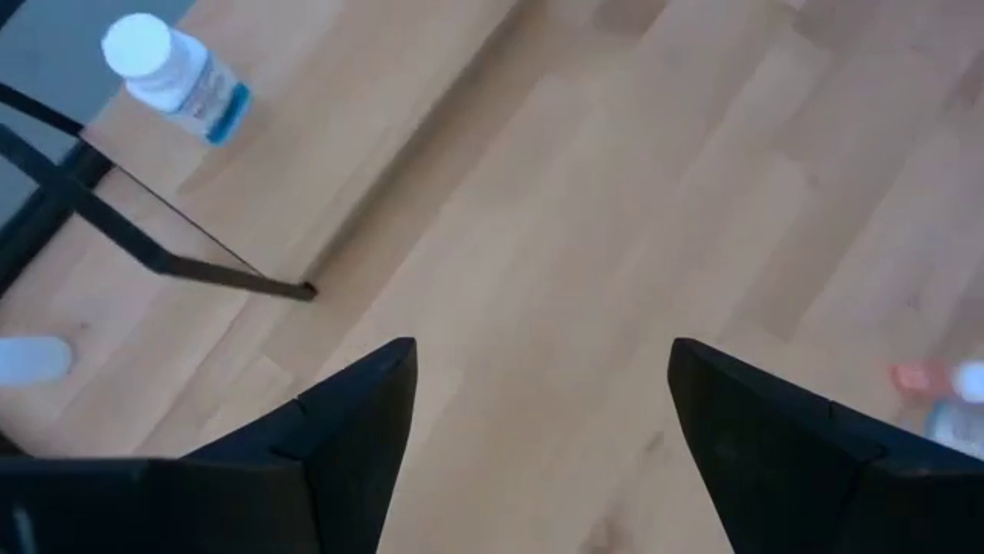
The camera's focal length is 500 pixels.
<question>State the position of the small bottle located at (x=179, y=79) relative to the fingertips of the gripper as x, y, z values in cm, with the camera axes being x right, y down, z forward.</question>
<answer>(-20.1, -14.1, 18.7)</answer>
